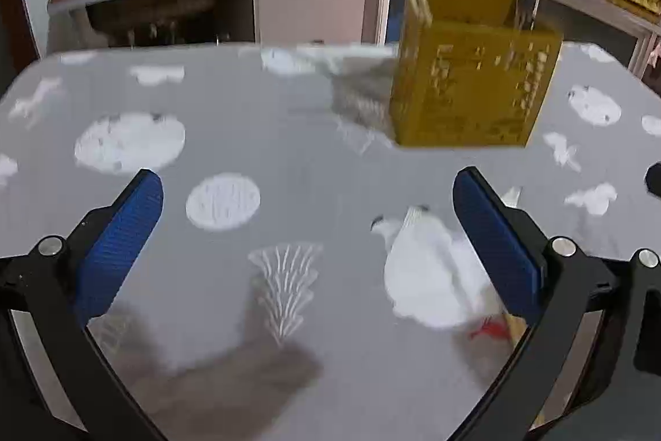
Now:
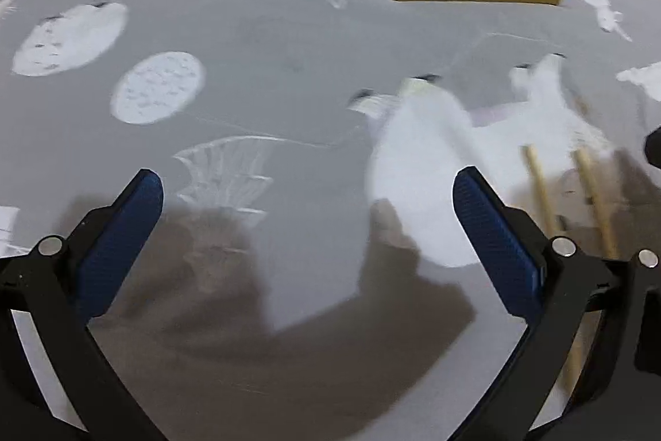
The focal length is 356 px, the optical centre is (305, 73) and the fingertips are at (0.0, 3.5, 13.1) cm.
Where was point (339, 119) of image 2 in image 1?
[363, 236]
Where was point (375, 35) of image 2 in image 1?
[388, 175]
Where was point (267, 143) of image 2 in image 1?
[315, 249]
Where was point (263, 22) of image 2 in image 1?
[303, 159]
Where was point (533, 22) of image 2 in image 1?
[503, 162]
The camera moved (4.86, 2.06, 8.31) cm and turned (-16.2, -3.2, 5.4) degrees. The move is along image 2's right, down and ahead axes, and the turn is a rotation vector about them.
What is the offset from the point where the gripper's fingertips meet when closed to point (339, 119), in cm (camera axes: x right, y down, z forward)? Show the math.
Match in image 1: (363, 236)
Lens distortion: too large to triangulate
Depth by eye ≈ 18.2 cm
Right of the camera = (x − centre x) × depth ÷ focal length = (339 − 305) × 18.2 ÷ 356 = 1.7 cm
Down from the camera = (y − centre y) × depth ÷ focal length = (119 − 73) × 18.2 ÷ 356 = 2.4 cm
From the fingertips = (right, down, depth) − fingertips = (1.7, 2.4, 18.2) − (0.0, 3.5, 13.1) = (1.7, -1.1, 5.1) cm
Between the fingers? no
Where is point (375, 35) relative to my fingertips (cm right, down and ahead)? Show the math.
Match in image 1: (388, 175)
Lens distortion: too large to triangulate
Depth by eye ≈ 22.4 cm
Right of the camera = (x − centre x) × depth ÷ focal length = (375 − 305) × 22.4 ÷ 356 = 4.4 cm
Down from the camera = (y − centre y) × depth ÷ focal length = (35 − 73) × 22.4 ÷ 356 = -2.4 cm
From the fingertips = (right, down, depth) − fingertips = (4.4, -2.4, 22.4) − (0.0, 3.5, 13.1) = (4.4, -5.9, 9.3) cm
Between the fingers? no
